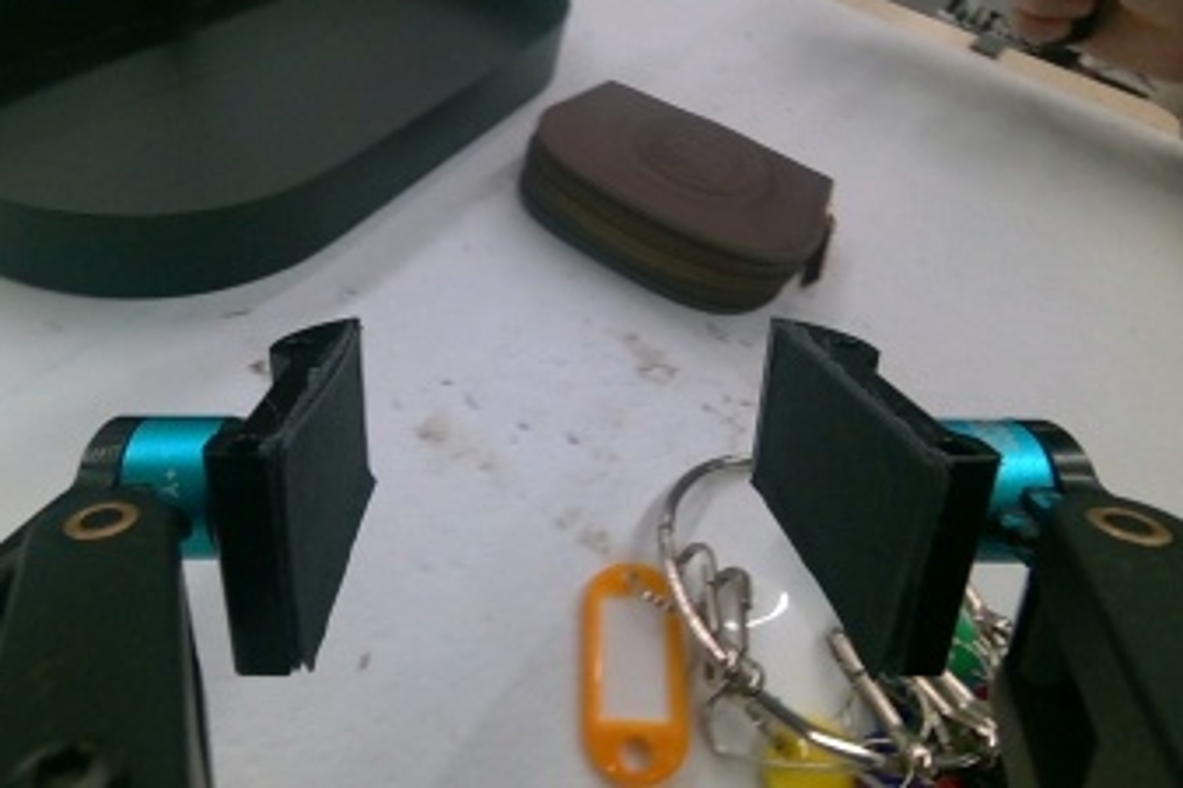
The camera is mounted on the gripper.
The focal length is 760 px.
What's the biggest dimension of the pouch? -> That's around 11.8 centimetres.
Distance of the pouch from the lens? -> Depth: 25.6 centimetres.
